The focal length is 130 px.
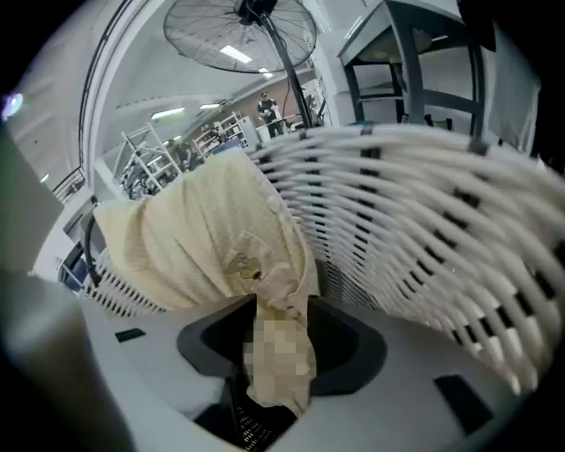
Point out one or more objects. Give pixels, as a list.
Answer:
- garment (204, 229)

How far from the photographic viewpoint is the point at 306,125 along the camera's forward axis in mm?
496
